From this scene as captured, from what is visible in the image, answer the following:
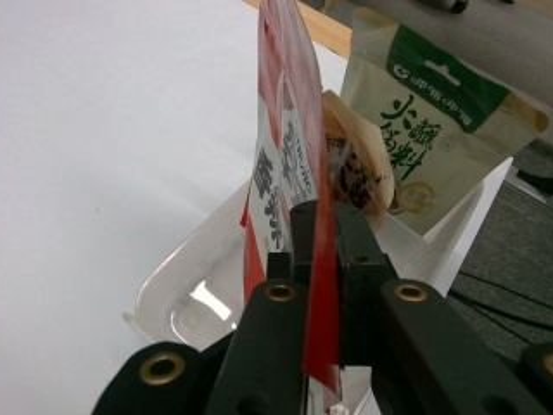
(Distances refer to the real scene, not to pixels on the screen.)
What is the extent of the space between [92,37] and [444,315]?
1.614ft

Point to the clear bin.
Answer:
(184, 294)

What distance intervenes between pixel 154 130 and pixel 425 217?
26.5cm

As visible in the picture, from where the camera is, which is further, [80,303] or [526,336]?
[526,336]

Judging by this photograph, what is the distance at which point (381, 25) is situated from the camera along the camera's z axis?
0.221 m

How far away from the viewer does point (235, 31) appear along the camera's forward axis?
466mm

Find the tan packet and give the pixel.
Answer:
(355, 168)

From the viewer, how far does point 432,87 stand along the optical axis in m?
0.233

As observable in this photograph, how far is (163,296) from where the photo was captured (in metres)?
0.288

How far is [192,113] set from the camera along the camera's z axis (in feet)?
1.279

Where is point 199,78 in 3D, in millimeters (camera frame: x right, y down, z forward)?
(-85, -142, 416)

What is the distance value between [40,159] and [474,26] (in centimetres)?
184.6

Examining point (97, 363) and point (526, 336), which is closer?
point (97, 363)

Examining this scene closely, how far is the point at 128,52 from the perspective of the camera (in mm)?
428

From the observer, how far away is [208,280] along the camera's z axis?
11.82 inches

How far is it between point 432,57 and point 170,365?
0.715ft

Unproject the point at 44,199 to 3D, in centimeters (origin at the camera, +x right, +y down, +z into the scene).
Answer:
(-19.6, -0.7, 32.1)

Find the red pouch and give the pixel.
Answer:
[291,165]

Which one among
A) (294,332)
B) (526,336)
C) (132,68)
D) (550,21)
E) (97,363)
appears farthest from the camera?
(550,21)

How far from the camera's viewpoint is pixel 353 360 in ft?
0.245
